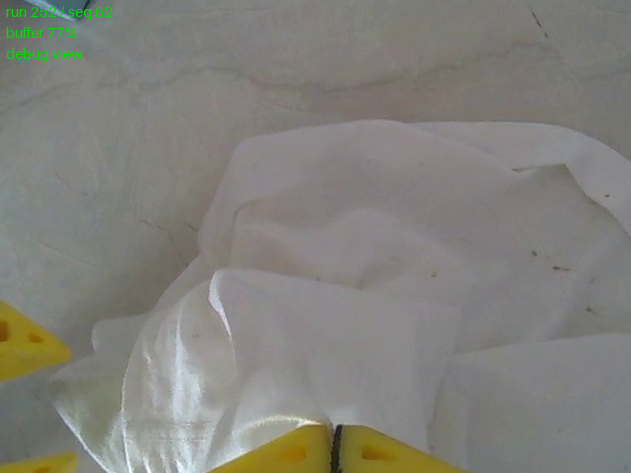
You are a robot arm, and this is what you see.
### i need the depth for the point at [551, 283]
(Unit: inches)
9.4 in

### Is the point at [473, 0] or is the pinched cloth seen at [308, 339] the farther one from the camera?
the point at [473, 0]

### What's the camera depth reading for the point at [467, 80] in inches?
11.1 in

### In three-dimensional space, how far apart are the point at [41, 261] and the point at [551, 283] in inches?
14.6 in

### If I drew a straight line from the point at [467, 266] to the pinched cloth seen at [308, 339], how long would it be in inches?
3.6 in

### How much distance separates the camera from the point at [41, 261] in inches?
16.3 in

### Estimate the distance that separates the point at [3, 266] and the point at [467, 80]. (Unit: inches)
15.4 in

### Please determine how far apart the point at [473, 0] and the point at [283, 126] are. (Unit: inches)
5.2 in

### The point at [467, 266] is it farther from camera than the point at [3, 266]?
nope

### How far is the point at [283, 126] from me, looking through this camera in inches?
13.1 in

